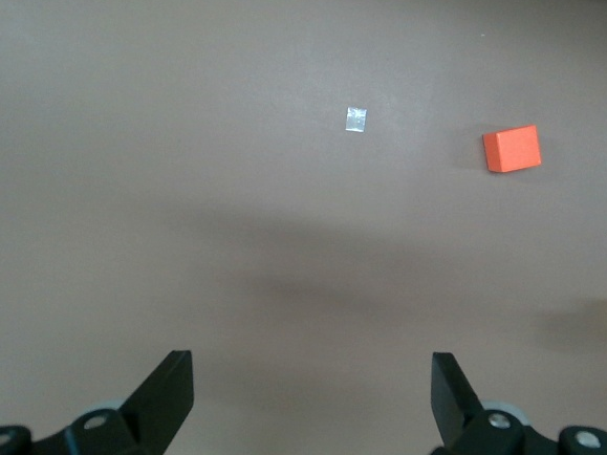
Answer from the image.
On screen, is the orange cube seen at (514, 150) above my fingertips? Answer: Yes.
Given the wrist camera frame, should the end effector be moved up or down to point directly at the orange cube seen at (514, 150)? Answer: Should be up.
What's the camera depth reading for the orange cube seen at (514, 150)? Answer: The orange cube seen at (514, 150) sits about 49.1cm away.
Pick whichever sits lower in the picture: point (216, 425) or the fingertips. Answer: Point (216, 425) is lower in the picture.
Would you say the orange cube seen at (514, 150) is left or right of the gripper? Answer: It's right for the orange cube seen at (514, 150).
